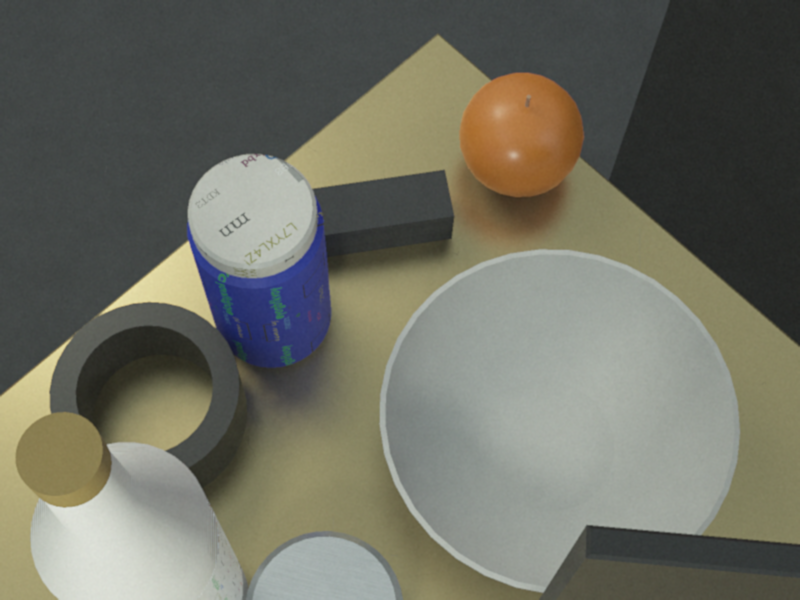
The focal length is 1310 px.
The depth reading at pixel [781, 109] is 1244 mm.
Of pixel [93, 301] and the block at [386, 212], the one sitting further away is pixel [93, 301].
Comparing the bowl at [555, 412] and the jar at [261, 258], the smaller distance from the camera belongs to the jar.
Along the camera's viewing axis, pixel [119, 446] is 560 mm out.
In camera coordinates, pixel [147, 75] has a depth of 1813 mm.
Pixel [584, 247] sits 819 mm from the camera.
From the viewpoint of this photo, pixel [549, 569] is 714 mm away.
